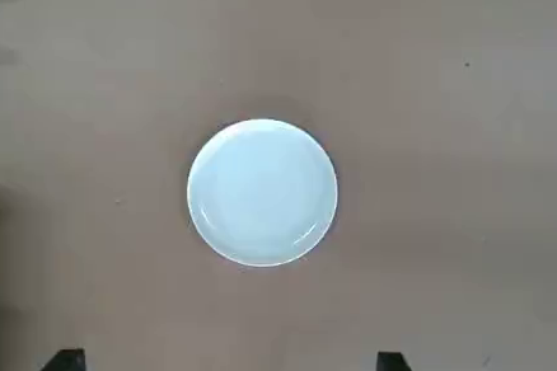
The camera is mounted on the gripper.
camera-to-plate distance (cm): 62.0
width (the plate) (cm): 18.8
